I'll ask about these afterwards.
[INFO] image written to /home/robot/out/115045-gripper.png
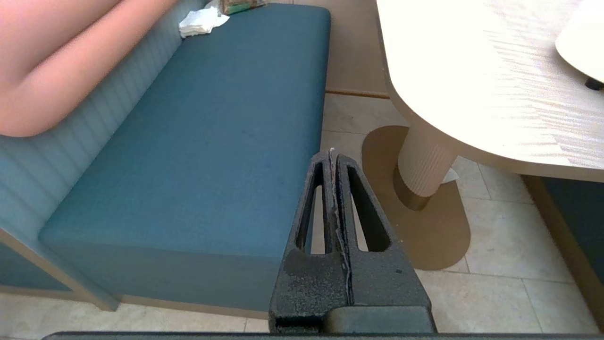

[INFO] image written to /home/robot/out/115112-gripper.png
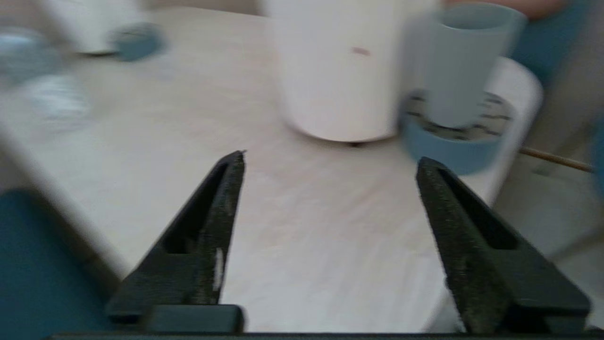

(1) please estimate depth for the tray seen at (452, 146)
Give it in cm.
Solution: 34.8 cm
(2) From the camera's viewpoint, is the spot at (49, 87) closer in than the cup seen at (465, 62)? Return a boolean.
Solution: False
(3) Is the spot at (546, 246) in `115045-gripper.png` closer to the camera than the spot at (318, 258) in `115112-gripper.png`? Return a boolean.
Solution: False
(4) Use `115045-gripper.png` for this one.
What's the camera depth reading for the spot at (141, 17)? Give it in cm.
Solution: 72.8 cm
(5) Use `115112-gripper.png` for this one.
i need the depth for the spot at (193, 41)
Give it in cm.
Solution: 87.2 cm
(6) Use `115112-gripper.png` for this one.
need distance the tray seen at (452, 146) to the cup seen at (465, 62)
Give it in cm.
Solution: 9.1 cm
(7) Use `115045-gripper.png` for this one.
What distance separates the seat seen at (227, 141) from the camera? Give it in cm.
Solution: 76.5 cm
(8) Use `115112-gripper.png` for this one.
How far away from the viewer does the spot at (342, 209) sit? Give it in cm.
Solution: 36.7 cm
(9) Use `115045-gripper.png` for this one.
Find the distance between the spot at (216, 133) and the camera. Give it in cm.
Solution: 78.2 cm
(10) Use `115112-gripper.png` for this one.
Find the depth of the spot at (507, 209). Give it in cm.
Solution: 115.9 cm
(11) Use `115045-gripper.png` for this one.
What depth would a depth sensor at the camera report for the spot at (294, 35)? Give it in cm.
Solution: 114.9 cm
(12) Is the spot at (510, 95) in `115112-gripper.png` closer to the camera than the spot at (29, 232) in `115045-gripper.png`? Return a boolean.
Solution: True
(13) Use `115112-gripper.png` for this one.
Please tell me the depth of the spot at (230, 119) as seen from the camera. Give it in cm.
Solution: 55.6 cm
